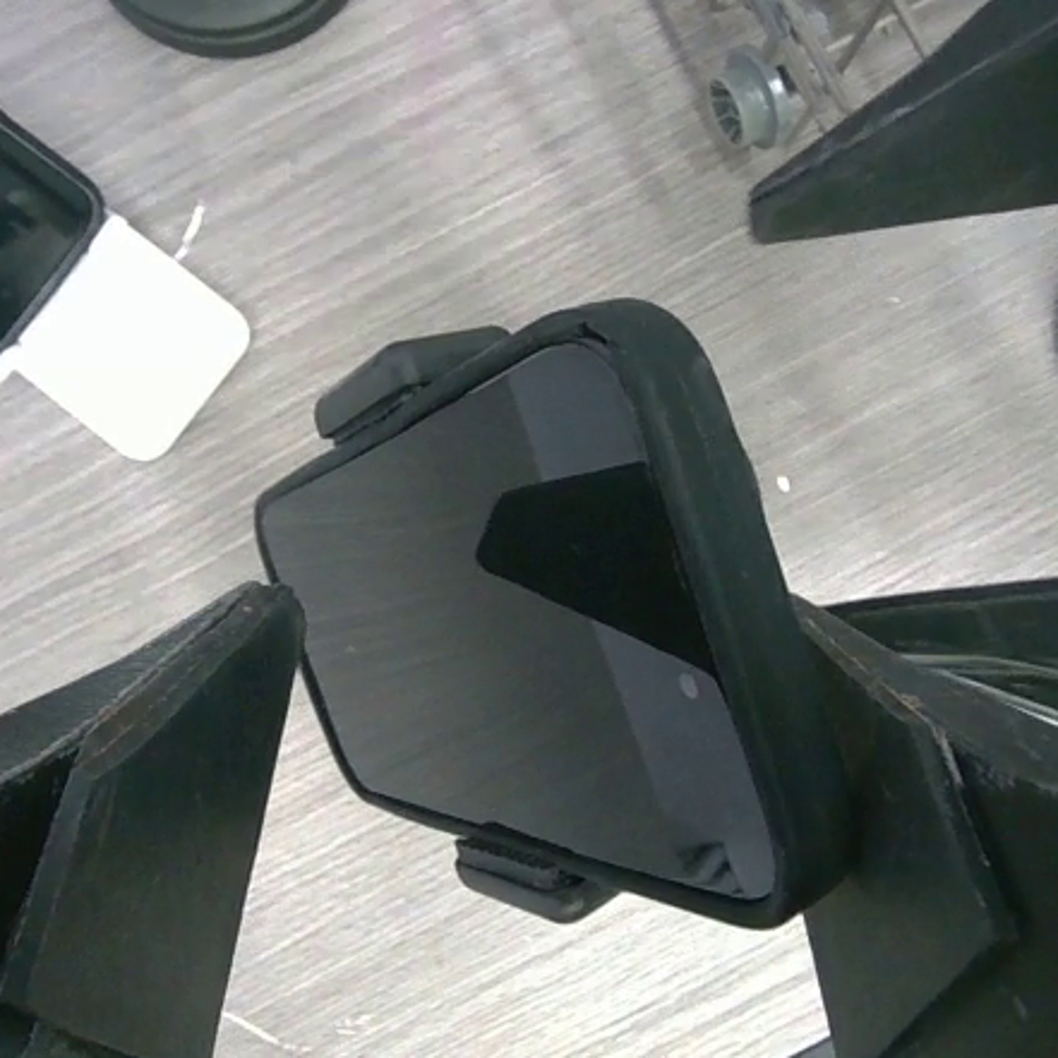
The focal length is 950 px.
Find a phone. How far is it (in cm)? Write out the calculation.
Pixel: (517, 624)
Opposite edges: (443, 336), (641, 892)
Span in pixels = sqrt((641 - 443)**2 + (892 - 336)**2) = 590 px
True span ~ 8.4 cm
Distance = focal length * true span / span in pixels = 950 * 8.4 / 590 = 13.5 cm
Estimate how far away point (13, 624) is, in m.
0.34
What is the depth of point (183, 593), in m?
0.34
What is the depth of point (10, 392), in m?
0.35
